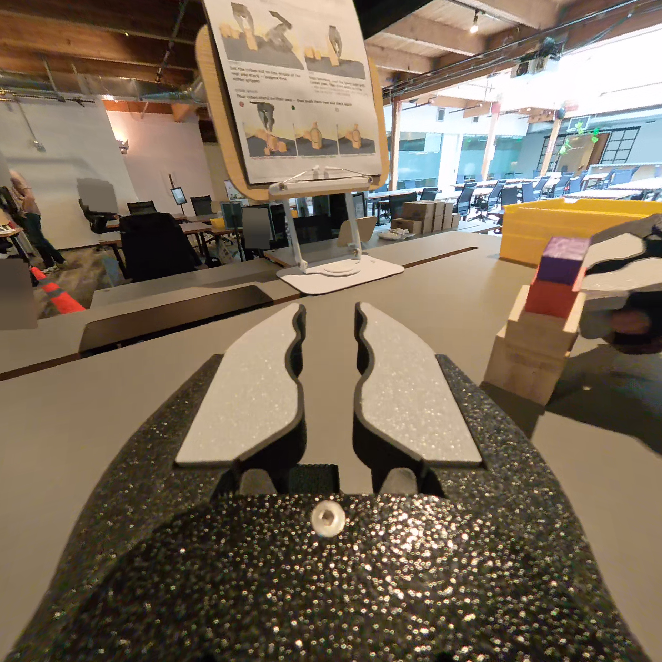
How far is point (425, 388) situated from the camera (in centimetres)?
8.3

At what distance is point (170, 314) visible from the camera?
0.421 m

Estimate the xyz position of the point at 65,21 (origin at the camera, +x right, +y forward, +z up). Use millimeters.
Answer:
(-3166, 3314, 3689)

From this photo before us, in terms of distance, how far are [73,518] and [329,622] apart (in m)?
0.218

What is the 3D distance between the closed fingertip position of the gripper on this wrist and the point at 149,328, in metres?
0.349

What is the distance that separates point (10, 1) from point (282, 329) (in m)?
5.842

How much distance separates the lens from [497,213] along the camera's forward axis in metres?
3.778

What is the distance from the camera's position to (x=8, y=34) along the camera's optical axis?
3735 millimetres

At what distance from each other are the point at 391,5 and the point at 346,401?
4191 millimetres

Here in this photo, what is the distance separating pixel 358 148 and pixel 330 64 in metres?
0.134

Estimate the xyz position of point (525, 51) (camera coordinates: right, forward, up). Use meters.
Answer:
(3.264, 4.650, 4.673)

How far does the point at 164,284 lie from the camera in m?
1.929

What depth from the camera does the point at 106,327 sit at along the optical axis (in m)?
0.395

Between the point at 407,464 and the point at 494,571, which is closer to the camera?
the point at 494,571

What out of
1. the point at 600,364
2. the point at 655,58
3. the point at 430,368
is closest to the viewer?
the point at 430,368

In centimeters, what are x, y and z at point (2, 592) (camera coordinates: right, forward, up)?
(-16.6, 14.0, -13.2)

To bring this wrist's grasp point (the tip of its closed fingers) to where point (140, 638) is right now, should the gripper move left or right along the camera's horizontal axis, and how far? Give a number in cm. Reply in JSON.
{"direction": "left", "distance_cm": 2.6}

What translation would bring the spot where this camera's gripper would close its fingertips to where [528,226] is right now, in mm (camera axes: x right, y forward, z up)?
(380, 391, 191)

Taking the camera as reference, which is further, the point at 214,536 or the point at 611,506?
the point at 611,506

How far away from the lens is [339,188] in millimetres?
531

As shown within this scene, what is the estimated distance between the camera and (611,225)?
0.429 meters

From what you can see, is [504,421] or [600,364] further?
[600,364]

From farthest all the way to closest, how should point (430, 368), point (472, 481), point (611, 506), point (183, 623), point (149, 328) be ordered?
1. point (149, 328)
2. point (611, 506)
3. point (430, 368)
4. point (472, 481)
5. point (183, 623)

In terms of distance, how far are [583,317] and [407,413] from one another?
0.230 metres

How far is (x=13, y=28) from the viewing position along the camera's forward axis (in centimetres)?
374.0

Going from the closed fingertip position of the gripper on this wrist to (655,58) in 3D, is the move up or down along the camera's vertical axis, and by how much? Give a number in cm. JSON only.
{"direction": "up", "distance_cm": 407.9}

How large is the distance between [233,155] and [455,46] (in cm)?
690.5
